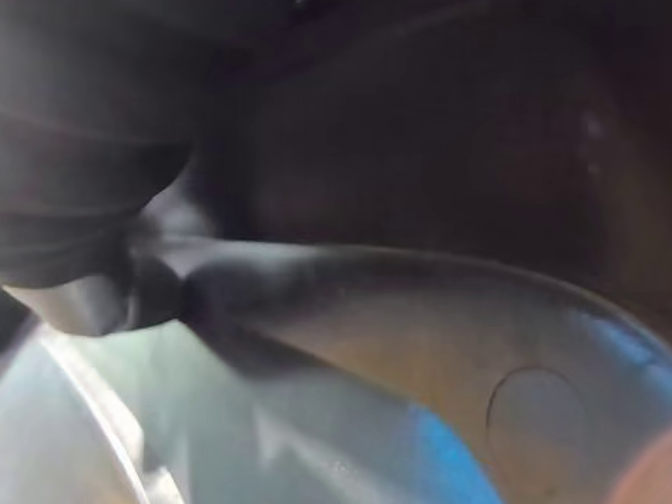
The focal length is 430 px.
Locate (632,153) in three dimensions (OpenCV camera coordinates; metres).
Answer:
(0.042, -0.014, 0.065)

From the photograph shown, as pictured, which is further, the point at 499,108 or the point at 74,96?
the point at 499,108

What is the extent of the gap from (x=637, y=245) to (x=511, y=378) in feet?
0.085

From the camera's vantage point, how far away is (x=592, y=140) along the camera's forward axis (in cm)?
6.7

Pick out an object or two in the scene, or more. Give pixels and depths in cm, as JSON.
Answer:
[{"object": "housing", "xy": [457, 340], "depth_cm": 6.8}]

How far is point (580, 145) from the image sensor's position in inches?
2.67

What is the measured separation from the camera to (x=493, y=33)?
0.222 feet

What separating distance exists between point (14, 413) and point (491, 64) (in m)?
0.150

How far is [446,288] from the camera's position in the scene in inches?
2.83

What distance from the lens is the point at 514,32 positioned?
2.64 inches

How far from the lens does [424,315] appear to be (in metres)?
0.071

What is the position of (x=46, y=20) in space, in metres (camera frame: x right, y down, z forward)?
(-0.026, -0.021, 0.038)

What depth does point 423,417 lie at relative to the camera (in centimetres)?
6.6

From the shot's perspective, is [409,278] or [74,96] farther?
[409,278]

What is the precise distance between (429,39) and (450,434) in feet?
0.197

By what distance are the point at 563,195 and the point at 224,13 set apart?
0.054 meters

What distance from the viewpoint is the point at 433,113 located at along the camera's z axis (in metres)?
0.073
